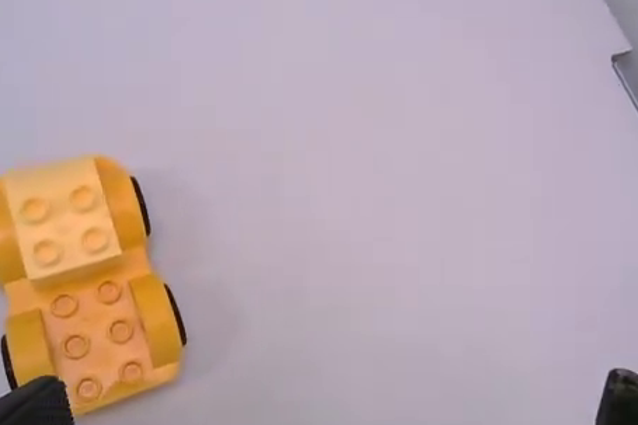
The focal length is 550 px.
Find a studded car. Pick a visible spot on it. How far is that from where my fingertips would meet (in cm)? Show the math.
Where the fingertips would meet: at (333, 404), depth ≈ 9.5 cm
Studded car: at (79, 281), depth ≈ 20.4 cm
Forward = object depth - fingertip depth = 20.4 - 9.5 = 10.9 cm
Right of the fingertips ≈ -9.4 cm
Down from the fingertips ≈ -0.6 cm
Distance = √(forward² + right² + down²) = √(10.9² + (-9.4)² + (-0.6)²) = 14.4 cm
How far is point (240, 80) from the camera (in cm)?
28.1
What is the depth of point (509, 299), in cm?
29.1
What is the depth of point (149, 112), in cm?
25.9
